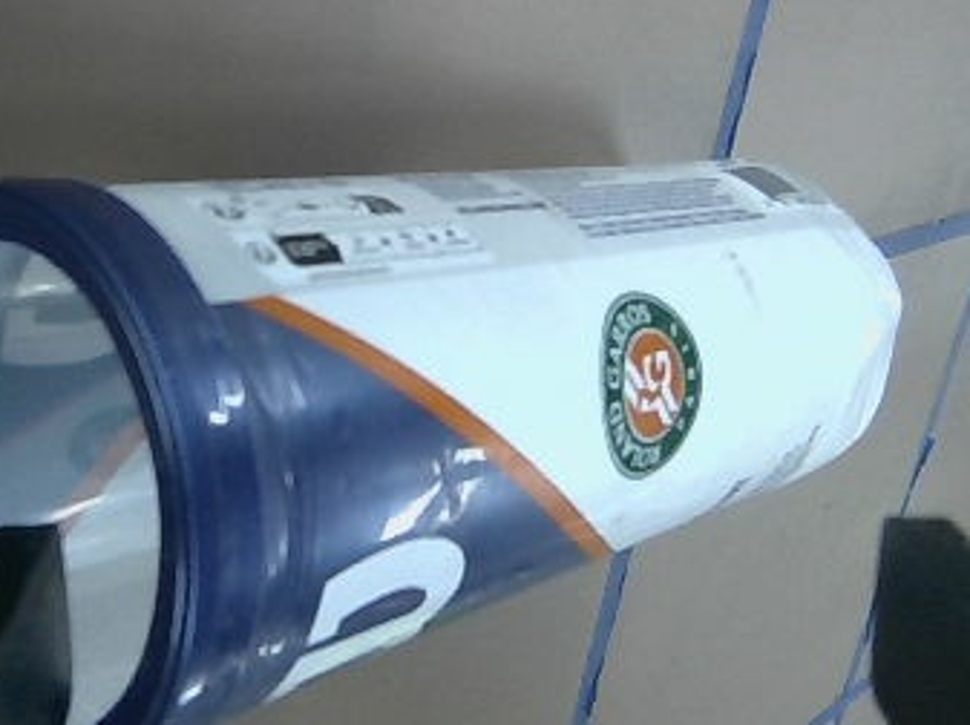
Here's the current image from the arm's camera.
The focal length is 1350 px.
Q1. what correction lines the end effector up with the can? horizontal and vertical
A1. Left 1.9 cm, up 1.4 cm

